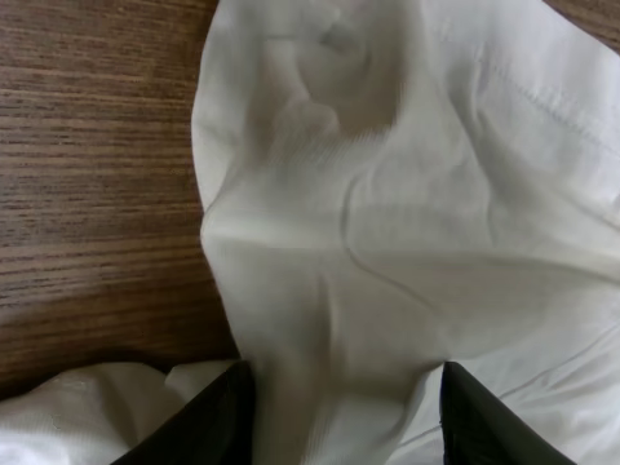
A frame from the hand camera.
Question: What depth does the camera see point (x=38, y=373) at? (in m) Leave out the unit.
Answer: 0.103

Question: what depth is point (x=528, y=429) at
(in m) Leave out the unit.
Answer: 0.061

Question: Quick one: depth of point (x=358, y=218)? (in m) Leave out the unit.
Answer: 0.110

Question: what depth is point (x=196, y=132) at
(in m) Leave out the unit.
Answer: 0.094

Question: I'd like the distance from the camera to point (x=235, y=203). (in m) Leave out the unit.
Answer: 0.098

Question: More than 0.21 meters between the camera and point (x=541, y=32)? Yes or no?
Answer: No

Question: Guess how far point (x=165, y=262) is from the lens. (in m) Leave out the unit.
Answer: 0.104

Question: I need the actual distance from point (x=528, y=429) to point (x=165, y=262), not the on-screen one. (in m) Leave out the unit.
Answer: 0.084

